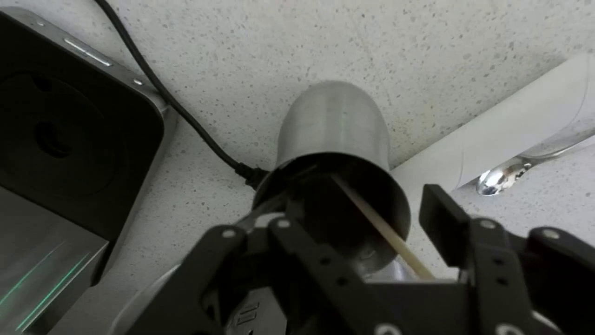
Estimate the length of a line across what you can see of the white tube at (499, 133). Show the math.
True size ≈ 4.2 cm
Edges: (486, 111), (514, 156)
Size in the image = sqrt((514 - 486)^2 + (156 - 111)^2) = 53 px
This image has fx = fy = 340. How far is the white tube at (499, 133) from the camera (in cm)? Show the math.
Depth = focal length * true size / size in the image = 340 * 4.2 / 53 = 26.9 cm
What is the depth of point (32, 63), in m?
0.279
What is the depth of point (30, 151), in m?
0.318
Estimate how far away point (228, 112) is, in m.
0.321
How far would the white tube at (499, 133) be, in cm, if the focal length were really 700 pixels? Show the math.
Depth = focal length * true size / size in the image = 700 * 4.2 / 53 = 55.5 cm
